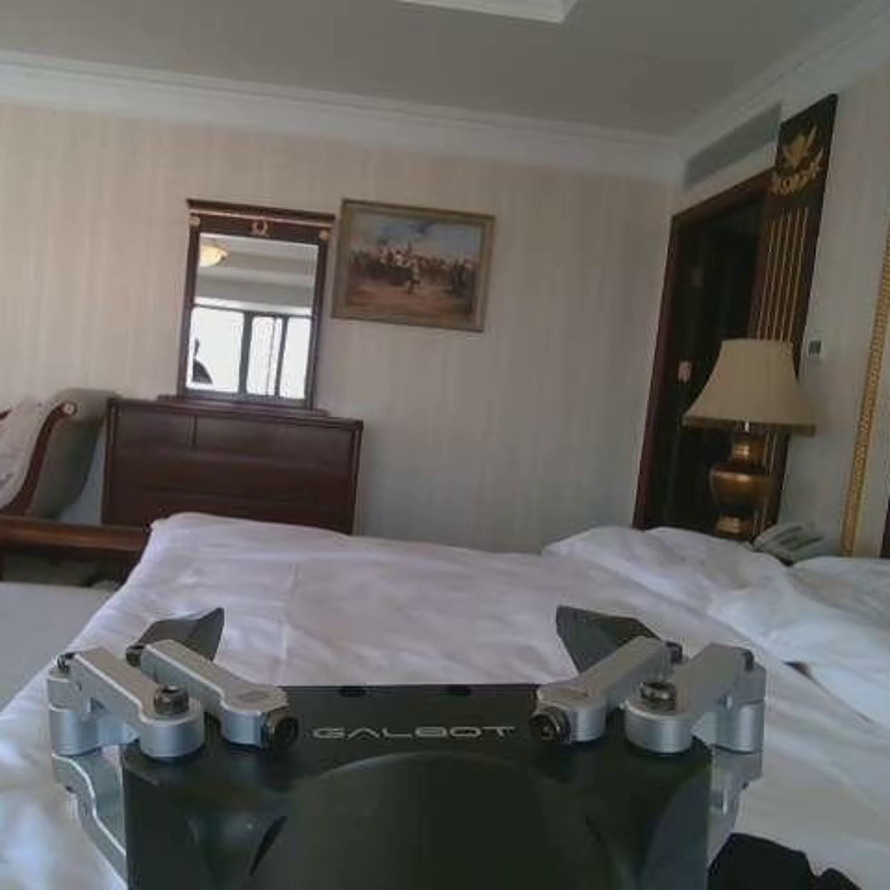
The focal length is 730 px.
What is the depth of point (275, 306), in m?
3.745
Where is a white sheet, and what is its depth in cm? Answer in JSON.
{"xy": [325, 607], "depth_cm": 120.6}
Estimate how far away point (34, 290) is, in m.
3.694
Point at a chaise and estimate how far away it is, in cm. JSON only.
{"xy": [17, 462], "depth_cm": 313.8}
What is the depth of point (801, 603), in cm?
121.6
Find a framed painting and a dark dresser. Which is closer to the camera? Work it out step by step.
Framed painting: at (412, 264), depth: about 380.5 cm
Dark dresser: at (271, 464), depth: about 336.3 cm
Depths: 336.3 < 380.5
Closer: dark dresser
